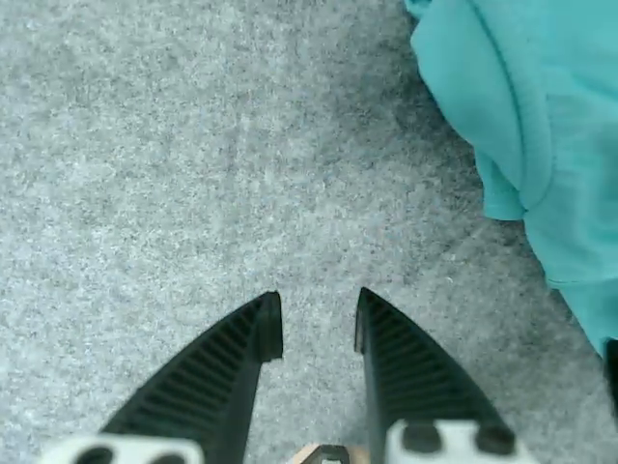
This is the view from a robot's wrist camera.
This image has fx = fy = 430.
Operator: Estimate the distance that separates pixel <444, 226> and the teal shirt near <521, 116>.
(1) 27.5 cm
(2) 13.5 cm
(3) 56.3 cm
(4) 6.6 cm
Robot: 4
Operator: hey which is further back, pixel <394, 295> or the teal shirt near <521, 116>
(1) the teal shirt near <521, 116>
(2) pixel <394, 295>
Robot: 2
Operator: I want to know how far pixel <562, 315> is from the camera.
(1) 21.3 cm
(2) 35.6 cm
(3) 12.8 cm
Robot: 1
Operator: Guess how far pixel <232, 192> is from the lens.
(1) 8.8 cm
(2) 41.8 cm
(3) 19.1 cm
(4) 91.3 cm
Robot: 3
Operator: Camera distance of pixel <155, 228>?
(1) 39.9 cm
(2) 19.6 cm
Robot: 2
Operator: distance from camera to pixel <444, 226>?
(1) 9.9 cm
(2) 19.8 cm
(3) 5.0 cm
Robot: 2
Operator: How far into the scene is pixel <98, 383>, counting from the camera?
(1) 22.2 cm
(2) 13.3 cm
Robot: 1
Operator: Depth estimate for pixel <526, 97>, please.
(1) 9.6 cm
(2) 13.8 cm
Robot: 2
